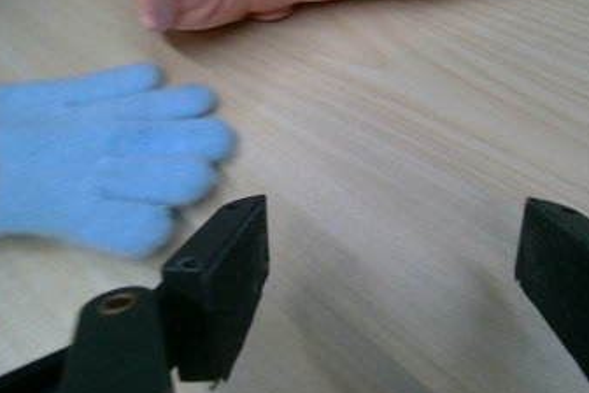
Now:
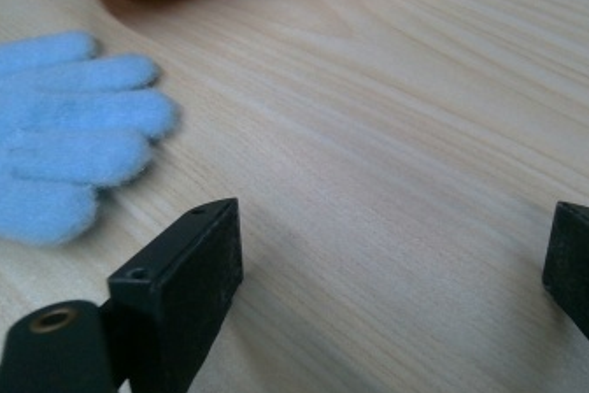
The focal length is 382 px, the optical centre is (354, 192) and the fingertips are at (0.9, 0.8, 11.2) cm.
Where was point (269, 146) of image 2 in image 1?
[316, 170]
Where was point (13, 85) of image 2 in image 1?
[94, 113]
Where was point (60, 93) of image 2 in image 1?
[135, 121]
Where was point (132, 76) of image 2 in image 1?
[195, 105]
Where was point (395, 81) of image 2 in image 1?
[429, 110]
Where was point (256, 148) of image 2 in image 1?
[305, 171]
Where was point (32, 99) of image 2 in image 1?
[111, 126]
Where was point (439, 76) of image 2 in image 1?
[468, 105]
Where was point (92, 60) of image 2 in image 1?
[158, 90]
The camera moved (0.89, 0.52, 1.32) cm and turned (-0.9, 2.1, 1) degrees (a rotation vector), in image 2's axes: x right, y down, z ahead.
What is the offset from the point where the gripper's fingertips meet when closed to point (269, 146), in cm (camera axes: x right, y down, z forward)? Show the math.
Match in image 1: (316, 170)
Lens distortion: small
With the camera's turn undone = (316, 170) rotated by (0.9, -2.1, -1) degrees = (301, 165)
Parallax in x = 301 − 269 = 32 px
Pixels from centre = 301 − 354 = -53 px
Depth = (focal length × move right − pixels from centre × move ahead) ÷ parallax = (382 × 0.89 − (-53) × 1.32) ÷ 32 = (339.98 − (-69.96)) ÷ 32 = 409.94 ÷ 32 = 12.8 cm
Right of the camera = (x − centre x) × depth ÷ focal length = (269 − 354) × 12.8 ÷ 382 = -2.8 cm
Down from the camera = (y − centre y) × depth ÷ focal length = (146 − 192) × 12.8 ÷ 382 = -1.5 cm
Offset = (right, down, depth) − fingertips = (-2.8, -1.5, 12.8) − (0.9, 0.8, 11.2) = (-3.7, -2.3, 1.6) cm
Is that point where the fingertips would close? no
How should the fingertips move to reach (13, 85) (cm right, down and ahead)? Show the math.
Match in image 1: (94, 113)
Lens distortion: small
With the camera's turn undone = (94, 113) rotated by (0.9, -2.1, -1) degrees = (71, 109)
Parallax in x = 71 − 13 = 58 px
Pixels from centre = 71 − 354 = -283 px
Depth = (focal length × move right − pixels from centre × move ahead) ÷ parallax = (382 × 0.89 − (-283) × 1.32) ÷ 58 = (339.98 − (-373.56)) ÷ 58 = 713.54 ÷ 58 = 12.3 cm
Right of the camera = (x − centre x) × depth ÷ focal length = (13 − 354) × 12.3 ÷ 382 = -11.0 cm
Down from the camera = (y − centre y) × depth ÷ focal length = (85 − 192) × 12.3 ÷ 382 = -3.4 cm
Offset = (right, down, depth) − fingertips = (-11.0, -3.4, 12.3) − (0.9, 0.8, 11.2) = (-11.9, -4.2, 1.1) cm
Is that point where the fingertips would close? no
